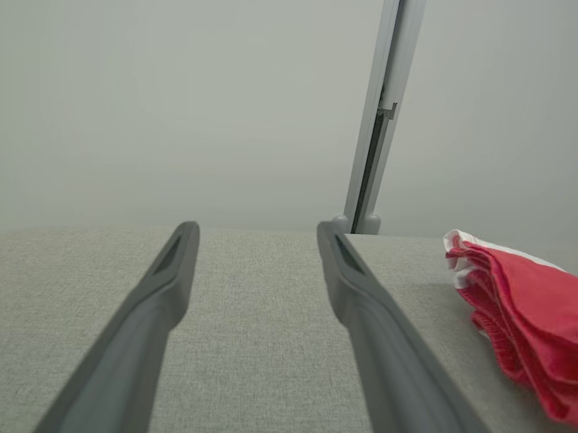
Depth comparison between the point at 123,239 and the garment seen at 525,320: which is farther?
point at 123,239
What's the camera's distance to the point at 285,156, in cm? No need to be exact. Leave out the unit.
72
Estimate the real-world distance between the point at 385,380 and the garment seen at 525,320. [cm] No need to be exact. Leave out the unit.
24
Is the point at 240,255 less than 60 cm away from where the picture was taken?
Yes.
